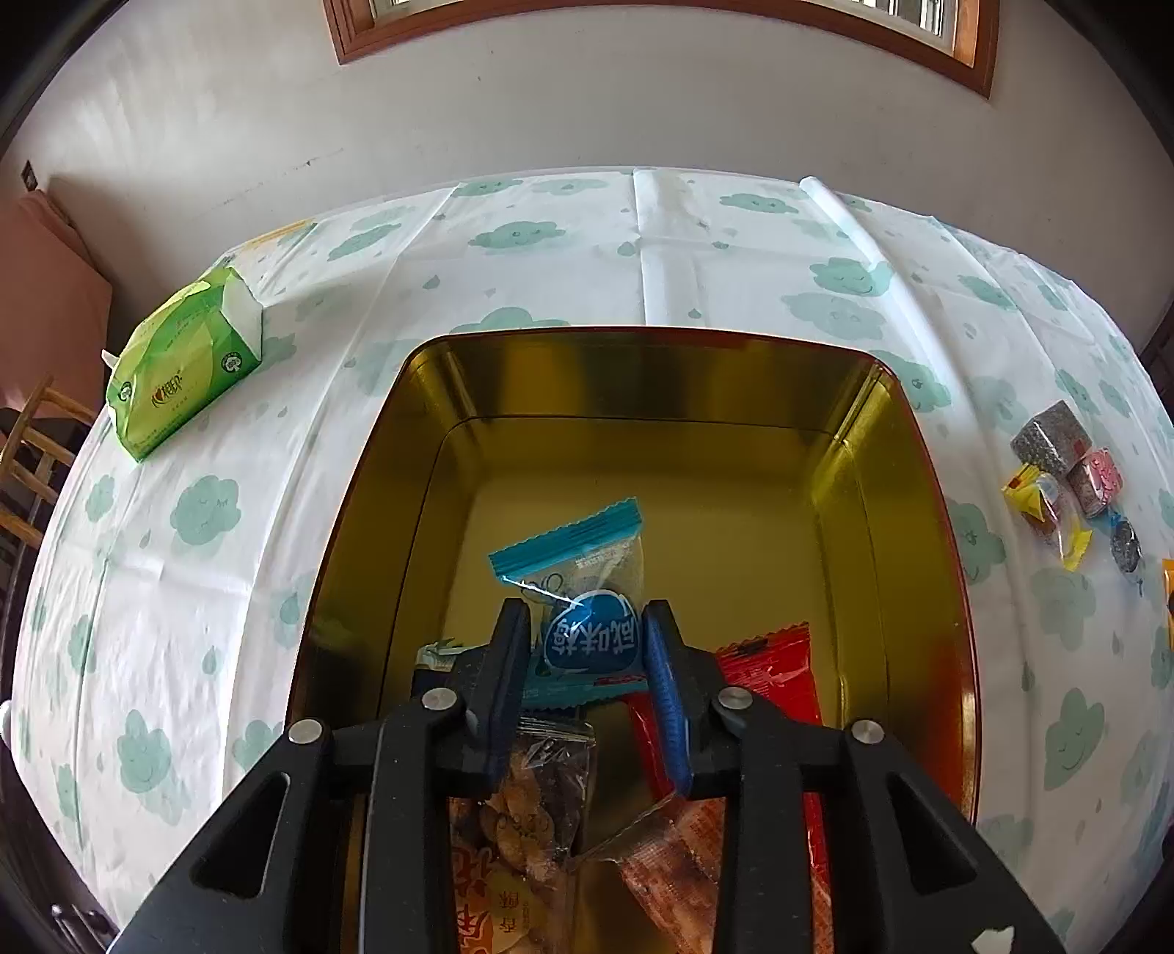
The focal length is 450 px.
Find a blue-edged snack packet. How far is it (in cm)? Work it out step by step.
Location: (580, 574)
Edge pixels: (562, 526), (602, 699)
Apparent size = √((602 - 562)² + (699 - 526)²) = 178 px
True size ≈ 4.7 cm
Distance from the camera = focal length · true size / apparent size = 450 · 4.7 / 178 = 11.9 cm
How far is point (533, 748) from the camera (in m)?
0.103
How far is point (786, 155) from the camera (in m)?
0.738
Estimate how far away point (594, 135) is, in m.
0.771
